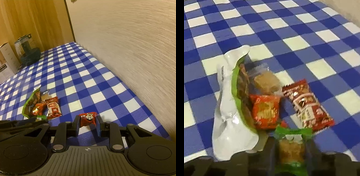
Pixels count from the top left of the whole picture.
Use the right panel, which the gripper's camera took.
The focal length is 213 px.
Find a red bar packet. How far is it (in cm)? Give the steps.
Location: (307, 101)
Edge pixels: (295, 82), (320, 130)
Apparent size = √((320 − 295)² + (130 − 82)²) = 54 px
Physical size ≈ 5.2 cm
Distance from the camera = focal length × physical size ÷ apparent size = 213 × 5.2 ÷ 54 = 20.5 cm
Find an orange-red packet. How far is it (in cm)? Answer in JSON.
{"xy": [265, 111], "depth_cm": 17.5}
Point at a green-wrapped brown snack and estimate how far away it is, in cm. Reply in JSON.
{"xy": [292, 156], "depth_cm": 13.6}
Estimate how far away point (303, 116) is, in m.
0.188
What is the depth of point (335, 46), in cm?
28.1
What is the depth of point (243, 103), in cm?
16.3
